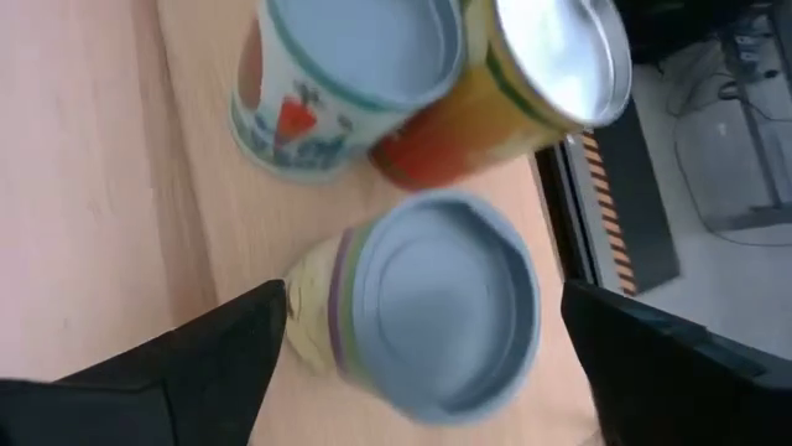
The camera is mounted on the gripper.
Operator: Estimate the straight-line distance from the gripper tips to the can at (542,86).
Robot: 7.4 centimetres.
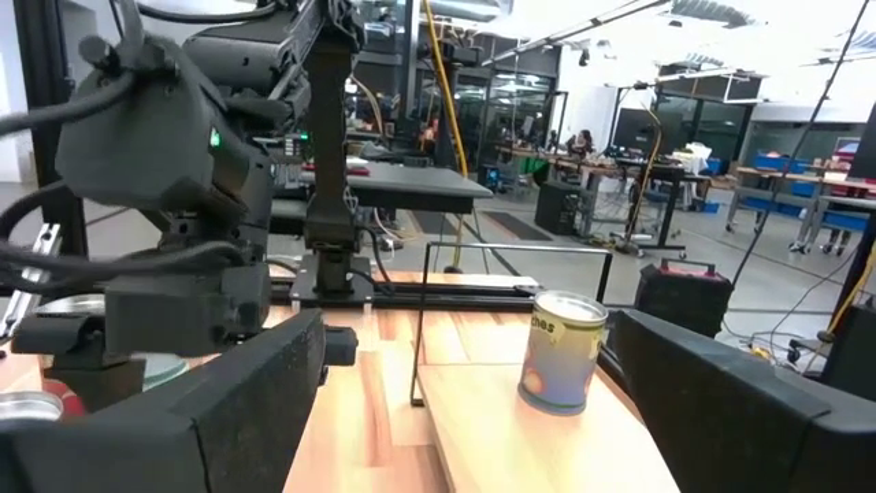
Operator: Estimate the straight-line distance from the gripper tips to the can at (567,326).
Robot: 30.5 centimetres.
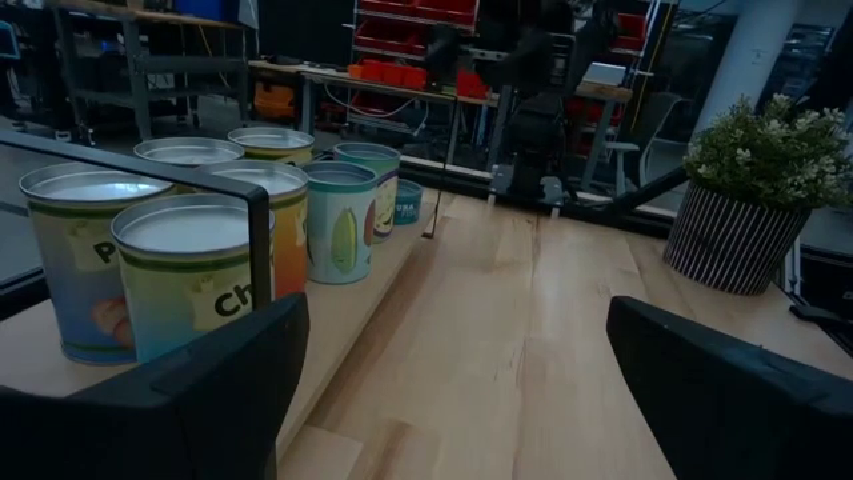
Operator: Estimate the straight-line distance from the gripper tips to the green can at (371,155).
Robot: 31.8 centimetres.
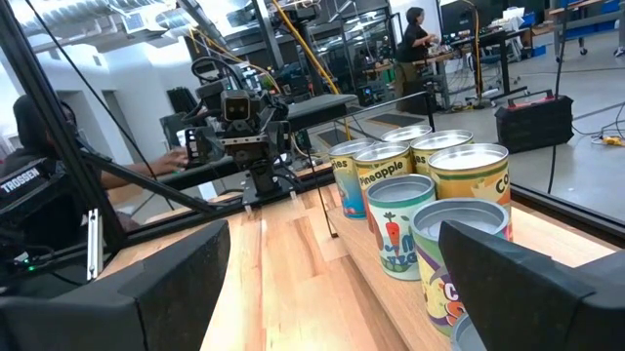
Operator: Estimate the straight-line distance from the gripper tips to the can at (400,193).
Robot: 20.9 centimetres.
